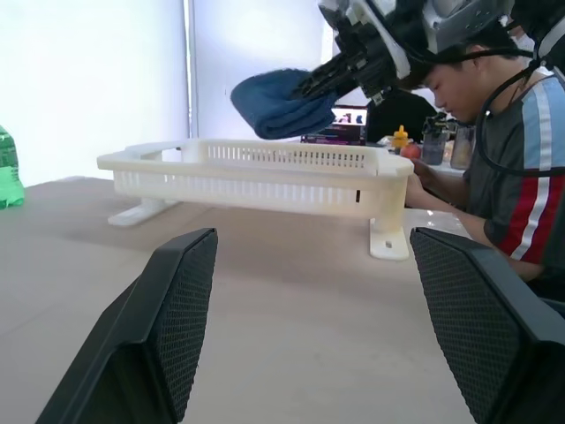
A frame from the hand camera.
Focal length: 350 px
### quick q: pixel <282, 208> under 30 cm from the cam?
no

